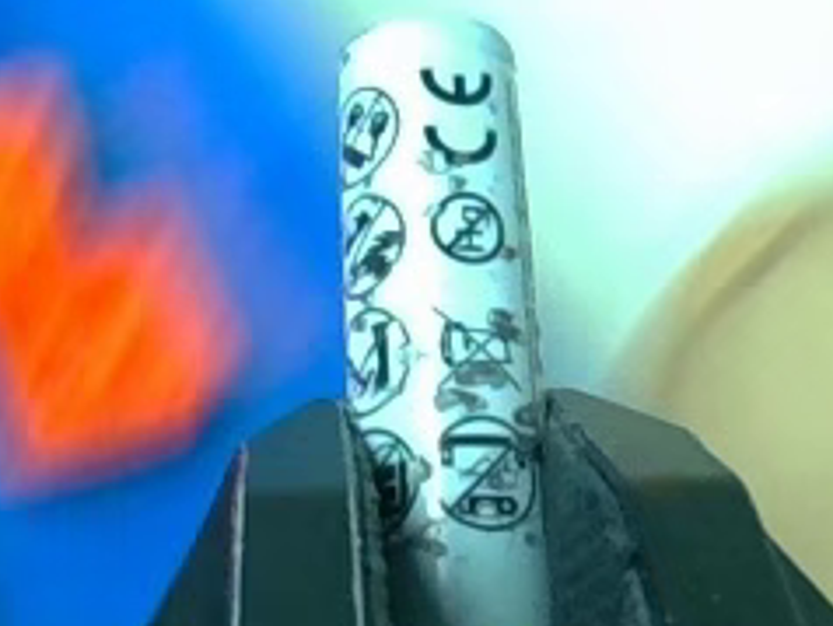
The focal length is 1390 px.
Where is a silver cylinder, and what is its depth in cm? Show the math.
Position in the image: (442, 323)
Opposite edges: (349, 353), (538, 345)
Span in the image = √((538 - 349)² + (353 - 345)²) = 189 px
True span ≈ 1.4 cm
Depth = focal length · true span / span in the image = 1390 · 1.4 / 189 = 10.3 cm
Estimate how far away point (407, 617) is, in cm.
9.1
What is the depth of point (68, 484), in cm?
20.3
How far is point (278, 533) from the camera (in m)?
0.076
